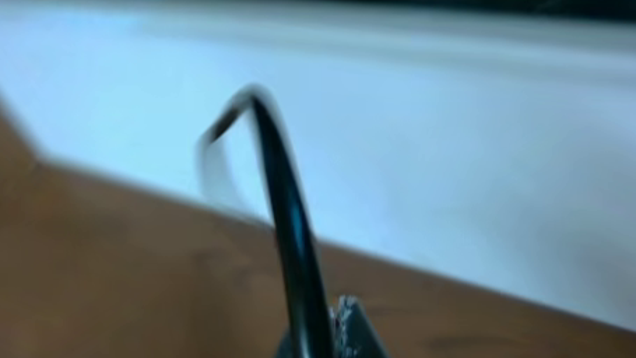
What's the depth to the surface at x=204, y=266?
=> 28.9 in.
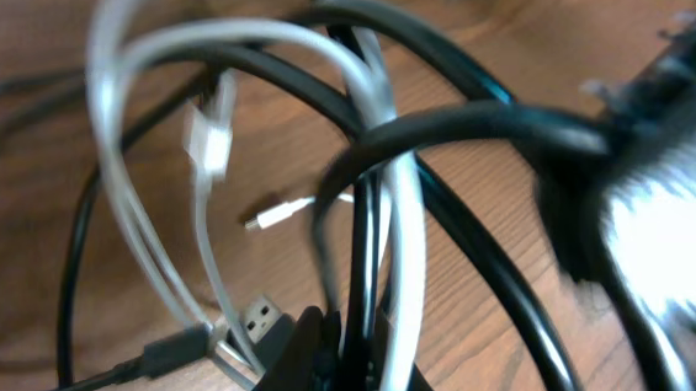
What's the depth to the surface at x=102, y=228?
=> 6.8 in.
